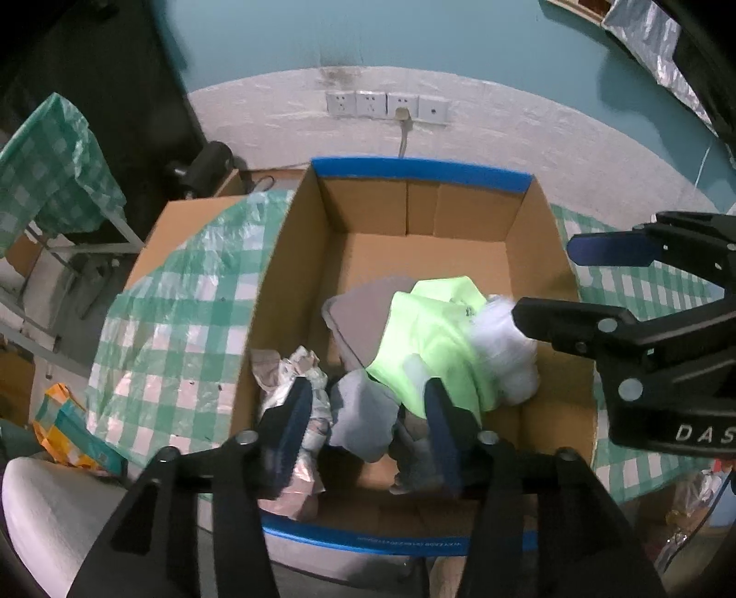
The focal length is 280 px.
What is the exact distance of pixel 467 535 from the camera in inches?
4.90

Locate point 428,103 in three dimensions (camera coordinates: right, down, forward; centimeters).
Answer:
(16.6, -54.9, 58.8)

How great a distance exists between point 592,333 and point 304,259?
23.5 centimetres

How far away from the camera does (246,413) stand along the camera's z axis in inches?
6.30

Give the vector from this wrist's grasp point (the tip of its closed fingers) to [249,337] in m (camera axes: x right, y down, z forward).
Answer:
(-0.074, -0.017, 0.037)

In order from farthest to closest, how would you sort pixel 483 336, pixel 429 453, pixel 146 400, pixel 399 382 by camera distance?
pixel 146 400, pixel 399 382, pixel 483 336, pixel 429 453

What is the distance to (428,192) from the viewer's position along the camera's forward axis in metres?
0.264

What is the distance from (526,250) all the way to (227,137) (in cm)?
99.8

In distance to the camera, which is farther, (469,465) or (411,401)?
(411,401)

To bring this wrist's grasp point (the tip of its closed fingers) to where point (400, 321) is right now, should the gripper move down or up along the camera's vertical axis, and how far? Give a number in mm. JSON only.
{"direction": "up", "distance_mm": 25}

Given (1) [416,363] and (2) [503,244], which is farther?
(2) [503,244]

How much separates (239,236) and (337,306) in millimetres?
185

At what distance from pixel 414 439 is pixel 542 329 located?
0.128m

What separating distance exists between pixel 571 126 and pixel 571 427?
805 mm

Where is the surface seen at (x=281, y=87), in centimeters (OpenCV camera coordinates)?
(-24.0, -63.7, 59.3)

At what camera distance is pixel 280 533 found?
0.113 meters

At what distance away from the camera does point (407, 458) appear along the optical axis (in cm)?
17.4

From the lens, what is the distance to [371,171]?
0.249 m

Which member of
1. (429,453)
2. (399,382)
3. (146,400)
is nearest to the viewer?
(429,453)

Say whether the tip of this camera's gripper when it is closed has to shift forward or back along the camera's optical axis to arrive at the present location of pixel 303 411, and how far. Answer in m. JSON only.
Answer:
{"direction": "back", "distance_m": 0.028}

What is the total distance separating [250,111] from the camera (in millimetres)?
673

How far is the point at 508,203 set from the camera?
25.3 centimetres

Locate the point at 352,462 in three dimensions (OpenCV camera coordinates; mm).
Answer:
(-12, 136, 226)

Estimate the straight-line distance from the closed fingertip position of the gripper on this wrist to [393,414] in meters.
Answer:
0.063

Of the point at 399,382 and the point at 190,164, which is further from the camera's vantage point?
the point at 190,164

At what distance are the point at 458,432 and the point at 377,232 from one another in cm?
28.2

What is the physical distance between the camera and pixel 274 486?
65 mm
